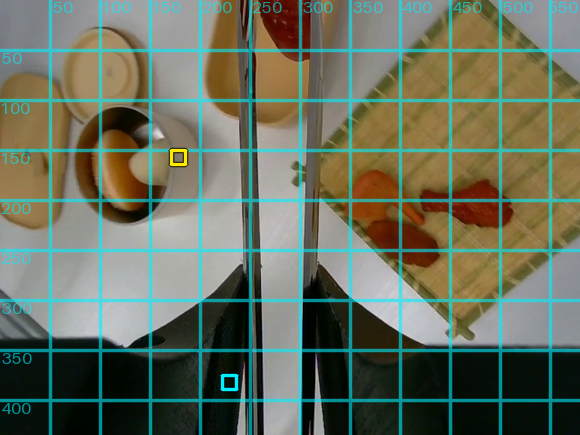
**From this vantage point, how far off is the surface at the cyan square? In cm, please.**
In camera coordinates, the surface at the cyan square has a depth of 7.9 centimeters.

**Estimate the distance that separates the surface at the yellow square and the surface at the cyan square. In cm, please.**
Straight-line distance, the surface at the yellow square to the surface at the cyan square: 28.6 centimeters.

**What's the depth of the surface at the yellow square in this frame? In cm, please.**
The estimated depth of the surface at the yellow square from the camera is 33.3 centimeters.

